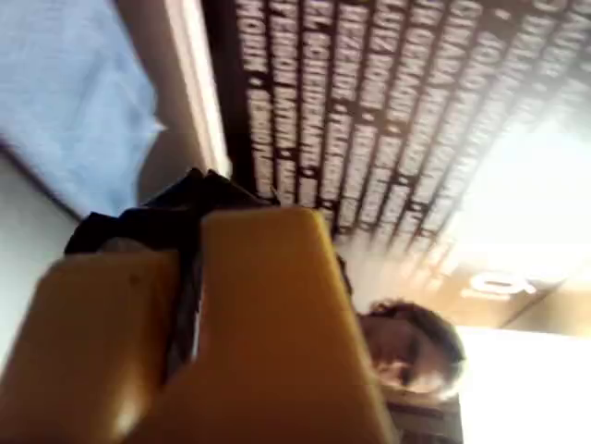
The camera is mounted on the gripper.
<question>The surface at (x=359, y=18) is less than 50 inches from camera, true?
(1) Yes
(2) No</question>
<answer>1</answer>
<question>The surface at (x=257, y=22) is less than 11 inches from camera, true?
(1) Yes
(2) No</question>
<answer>2</answer>
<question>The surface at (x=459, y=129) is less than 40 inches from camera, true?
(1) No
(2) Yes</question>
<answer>2</answer>
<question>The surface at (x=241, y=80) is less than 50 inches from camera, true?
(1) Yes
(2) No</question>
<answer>1</answer>
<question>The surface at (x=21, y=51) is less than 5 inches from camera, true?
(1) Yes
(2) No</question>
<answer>2</answer>
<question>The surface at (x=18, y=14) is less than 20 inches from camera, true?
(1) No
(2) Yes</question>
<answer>2</answer>
